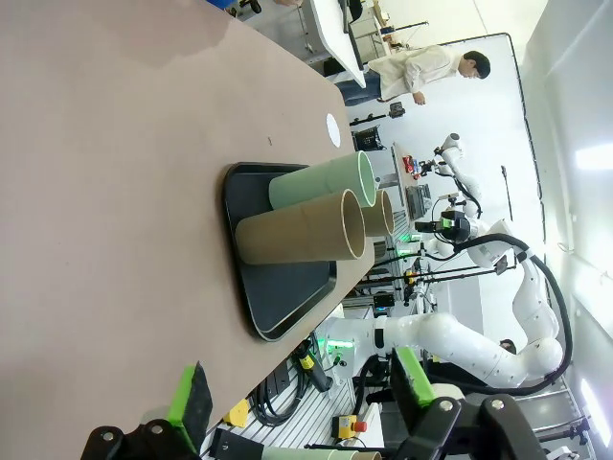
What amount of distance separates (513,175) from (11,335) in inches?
142.05

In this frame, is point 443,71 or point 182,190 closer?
point 182,190

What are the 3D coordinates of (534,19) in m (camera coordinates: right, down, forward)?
(2.669, -2.479, 2.739)

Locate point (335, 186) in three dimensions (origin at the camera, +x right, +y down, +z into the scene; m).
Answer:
(0.051, -0.074, 0.497)

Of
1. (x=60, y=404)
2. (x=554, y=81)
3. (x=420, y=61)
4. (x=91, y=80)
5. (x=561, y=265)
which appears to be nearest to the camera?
(x=60, y=404)

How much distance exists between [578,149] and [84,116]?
3668 mm

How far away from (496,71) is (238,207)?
10.184 feet

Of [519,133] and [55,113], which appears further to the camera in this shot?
[519,133]

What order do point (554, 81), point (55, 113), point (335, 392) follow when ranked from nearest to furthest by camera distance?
point (55, 113) → point (335, 392) → point (554, 81)

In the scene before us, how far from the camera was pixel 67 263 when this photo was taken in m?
0.240

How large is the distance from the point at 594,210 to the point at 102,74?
3.598 m

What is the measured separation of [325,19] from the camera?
1005 millimetres

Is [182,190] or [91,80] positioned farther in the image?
[182,190]

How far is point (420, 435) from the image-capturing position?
0.086m

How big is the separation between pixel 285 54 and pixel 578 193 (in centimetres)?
334.1

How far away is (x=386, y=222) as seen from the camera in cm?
60.3

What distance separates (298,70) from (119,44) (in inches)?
21.42

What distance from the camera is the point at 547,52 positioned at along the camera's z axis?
2.589m

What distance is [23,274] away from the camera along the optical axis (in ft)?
0.660

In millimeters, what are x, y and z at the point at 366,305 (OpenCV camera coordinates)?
(470, 484, 2425)

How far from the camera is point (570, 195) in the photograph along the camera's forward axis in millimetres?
2757

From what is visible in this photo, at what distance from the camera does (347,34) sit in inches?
49.57

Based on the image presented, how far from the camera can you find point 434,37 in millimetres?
3274
